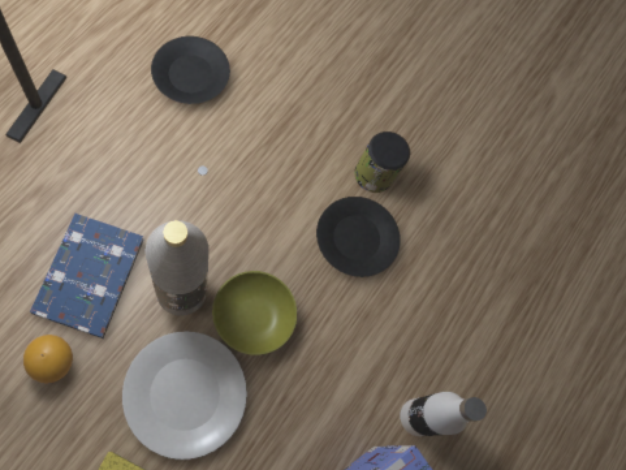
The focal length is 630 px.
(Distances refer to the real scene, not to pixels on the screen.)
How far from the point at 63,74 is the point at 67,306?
1.483 ft

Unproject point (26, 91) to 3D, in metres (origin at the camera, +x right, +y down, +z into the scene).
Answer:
(-0.505, -0.253, 1.067)

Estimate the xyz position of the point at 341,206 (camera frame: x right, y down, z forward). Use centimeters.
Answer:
(5.1, -5.2, 116.5)

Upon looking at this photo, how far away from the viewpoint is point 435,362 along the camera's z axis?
1114 mm

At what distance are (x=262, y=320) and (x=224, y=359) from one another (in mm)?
94

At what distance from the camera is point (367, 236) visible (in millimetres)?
1164

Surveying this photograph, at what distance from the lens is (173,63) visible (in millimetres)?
1212

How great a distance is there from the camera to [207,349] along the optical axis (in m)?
1.039

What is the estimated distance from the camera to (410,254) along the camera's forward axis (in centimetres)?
117.1

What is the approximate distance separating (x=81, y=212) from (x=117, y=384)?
31.0 cm

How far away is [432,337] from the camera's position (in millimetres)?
1127

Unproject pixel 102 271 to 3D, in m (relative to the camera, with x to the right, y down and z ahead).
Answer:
(-0.358, 0.062, 1.043)

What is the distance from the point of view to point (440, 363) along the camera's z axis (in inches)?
43.89

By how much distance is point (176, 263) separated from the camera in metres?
0.822

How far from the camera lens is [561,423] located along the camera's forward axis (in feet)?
3.669
